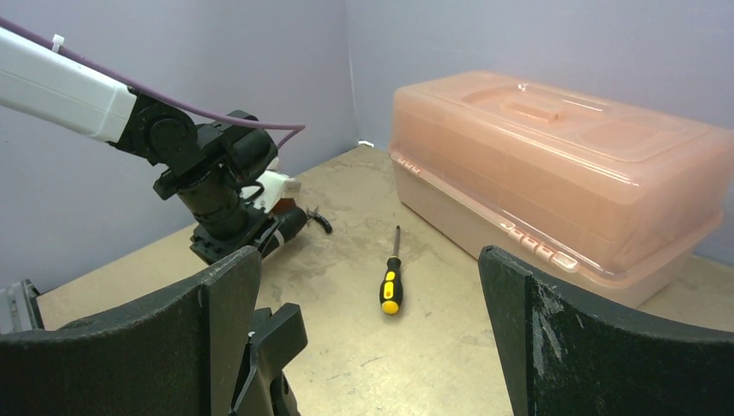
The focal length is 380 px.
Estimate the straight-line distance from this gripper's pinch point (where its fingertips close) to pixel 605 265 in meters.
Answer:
0.307

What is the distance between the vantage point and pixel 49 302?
0.563 m

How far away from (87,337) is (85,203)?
2.337 feet

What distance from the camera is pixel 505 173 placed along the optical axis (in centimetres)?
43.4

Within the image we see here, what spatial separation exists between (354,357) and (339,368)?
0.070 feet

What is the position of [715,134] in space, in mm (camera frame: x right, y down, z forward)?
(347, -81, 378)

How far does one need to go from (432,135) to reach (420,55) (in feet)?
1.020

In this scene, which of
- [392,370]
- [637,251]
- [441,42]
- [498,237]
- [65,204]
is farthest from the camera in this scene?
[441,42]

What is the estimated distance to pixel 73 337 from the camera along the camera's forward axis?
2.35 inches

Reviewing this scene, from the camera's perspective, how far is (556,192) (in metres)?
0.382

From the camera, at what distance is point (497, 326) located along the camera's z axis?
0.427ft

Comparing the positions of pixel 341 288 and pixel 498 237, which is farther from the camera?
pixel 341 288

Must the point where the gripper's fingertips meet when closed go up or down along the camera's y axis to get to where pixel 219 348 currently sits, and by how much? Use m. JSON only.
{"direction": "down", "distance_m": 0.024}

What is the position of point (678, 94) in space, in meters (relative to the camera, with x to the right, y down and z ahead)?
(0.405, -0.160, 0.495)

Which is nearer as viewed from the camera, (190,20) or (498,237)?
(498,237)

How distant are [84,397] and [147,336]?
0.016 metres

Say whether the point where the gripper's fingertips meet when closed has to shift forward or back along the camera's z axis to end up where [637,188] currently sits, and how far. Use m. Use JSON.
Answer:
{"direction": "forward", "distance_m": 0.171}

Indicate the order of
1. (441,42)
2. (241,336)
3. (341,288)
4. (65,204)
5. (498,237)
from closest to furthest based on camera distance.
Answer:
(241,336) → (498,237) → (341,288) → (65,204) → (441,42)

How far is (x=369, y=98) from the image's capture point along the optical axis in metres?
0.917

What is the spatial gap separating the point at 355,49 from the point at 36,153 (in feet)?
2.095

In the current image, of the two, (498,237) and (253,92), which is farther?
(253,92)

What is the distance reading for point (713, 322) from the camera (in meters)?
0.436

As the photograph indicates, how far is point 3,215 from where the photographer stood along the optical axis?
555 mm

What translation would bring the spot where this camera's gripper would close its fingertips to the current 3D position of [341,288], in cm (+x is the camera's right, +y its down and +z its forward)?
(-4.5, 9.0, 38.8)

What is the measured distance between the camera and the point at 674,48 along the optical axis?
0.479 meters

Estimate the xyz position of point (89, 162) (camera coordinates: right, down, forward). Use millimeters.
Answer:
(-465, -85, 608)

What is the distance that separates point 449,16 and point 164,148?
0.554 metres
